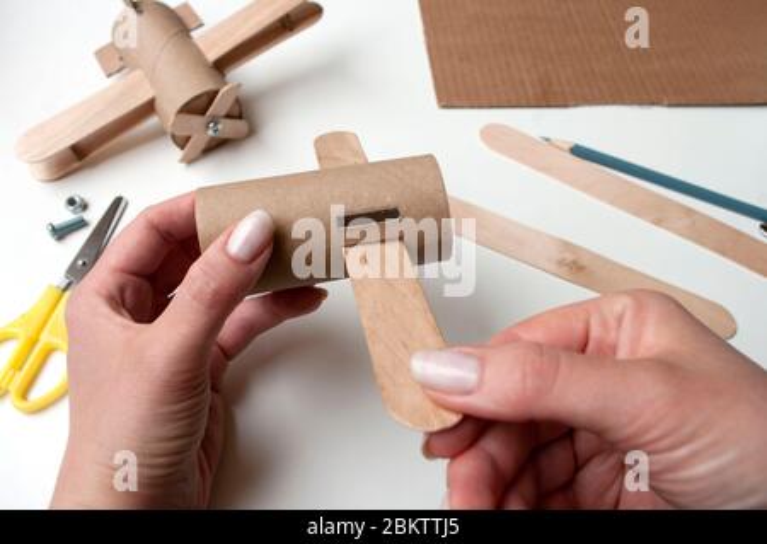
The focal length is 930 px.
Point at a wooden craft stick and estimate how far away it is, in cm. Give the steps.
Location: (391, 311)
Opposite edges: (336, 133), (428, 430)
Span in pixels = √((428 - 336)² + (430 - 133)²) = 311 px
Actual span ≈ 11.5 cm
Distance = focal length × actual span / span in pixels = 930 × 11.5 / 311 = 34.4 cm
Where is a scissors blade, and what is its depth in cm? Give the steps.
Location: (96, 241)
Opposite edges: (70, 283), (123, 198)
Span in pixels = √((123 - 70)² + (283 - 198)²) = 100 px
Actual span ≈ 4.9 cm
Distance = focal length × actual span / span in pixels = 930 × 4.9 / 100 = 45.6 cm
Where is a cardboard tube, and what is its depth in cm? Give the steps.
Location: (319, 207)
Opposite edges: (200, 227), (449, 207)
Span in pixels = √((449 - 200)² + (227 - 207)²) = 250 px
Actual span ≈ 10.0 cm
Distance = focal length × actual span / span in pixels = 930 × 10.0 / 250 = 37.2 cm
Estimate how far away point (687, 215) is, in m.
0.48
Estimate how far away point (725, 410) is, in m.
0.32
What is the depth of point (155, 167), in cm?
49.6
